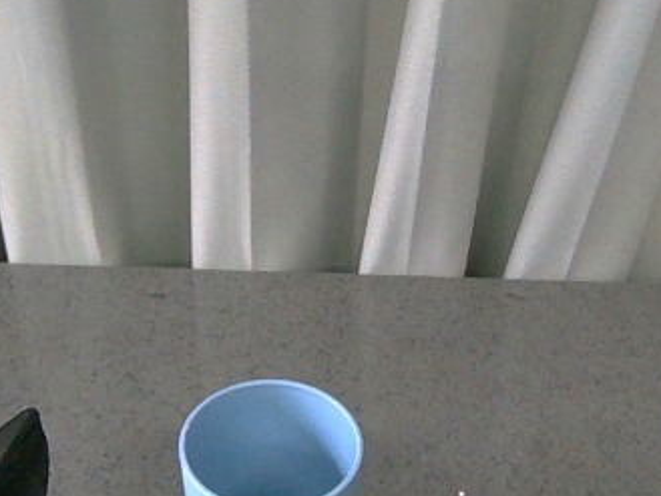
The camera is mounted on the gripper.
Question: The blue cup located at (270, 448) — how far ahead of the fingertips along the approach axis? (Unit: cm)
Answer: 21.8 centimeters.

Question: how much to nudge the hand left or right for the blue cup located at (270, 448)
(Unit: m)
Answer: Best guess: 0.022 meters to the left.

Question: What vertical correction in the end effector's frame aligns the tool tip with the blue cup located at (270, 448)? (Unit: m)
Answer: Move 0.201 meters down.

